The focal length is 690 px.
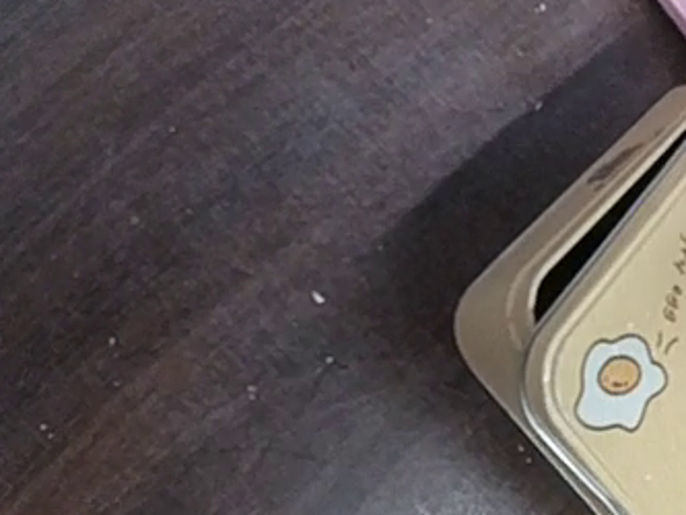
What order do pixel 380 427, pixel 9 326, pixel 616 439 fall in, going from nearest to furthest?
1. pixel 616 439
2. pixel 9 326
3. pixel 380 427

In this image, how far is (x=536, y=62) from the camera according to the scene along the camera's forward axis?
0.904ft

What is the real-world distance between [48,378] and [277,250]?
0.09 m

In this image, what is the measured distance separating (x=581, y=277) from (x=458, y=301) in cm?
6.2

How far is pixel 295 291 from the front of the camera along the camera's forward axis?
0.24m

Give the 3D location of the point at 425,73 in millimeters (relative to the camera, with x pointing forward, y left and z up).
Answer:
(263, -31, 72)

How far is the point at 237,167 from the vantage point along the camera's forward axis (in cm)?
24.0

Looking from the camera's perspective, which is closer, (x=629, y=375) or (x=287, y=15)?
(x=629, y=375)

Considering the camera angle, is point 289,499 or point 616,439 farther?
point 289,499

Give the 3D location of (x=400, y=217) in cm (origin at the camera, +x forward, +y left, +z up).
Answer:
(25.0, -2.1, 1.4)

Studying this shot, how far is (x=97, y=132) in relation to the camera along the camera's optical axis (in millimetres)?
231

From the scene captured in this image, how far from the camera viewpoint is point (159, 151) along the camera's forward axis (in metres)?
0.23

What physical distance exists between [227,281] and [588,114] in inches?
6.44

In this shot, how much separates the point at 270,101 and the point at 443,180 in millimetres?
70

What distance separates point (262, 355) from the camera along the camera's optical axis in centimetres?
23.1

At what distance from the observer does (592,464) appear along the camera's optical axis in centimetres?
18.1

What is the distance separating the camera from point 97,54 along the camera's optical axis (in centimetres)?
23.6

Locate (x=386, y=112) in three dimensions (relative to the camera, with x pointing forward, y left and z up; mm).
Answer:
(256, -16, 54)

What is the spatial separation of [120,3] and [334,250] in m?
0.12

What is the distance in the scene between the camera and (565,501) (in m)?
0.24

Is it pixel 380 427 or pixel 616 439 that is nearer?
pixel 616 439

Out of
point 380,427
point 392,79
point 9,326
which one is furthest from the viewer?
point 392,79

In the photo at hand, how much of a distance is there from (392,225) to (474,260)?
0.03 metres
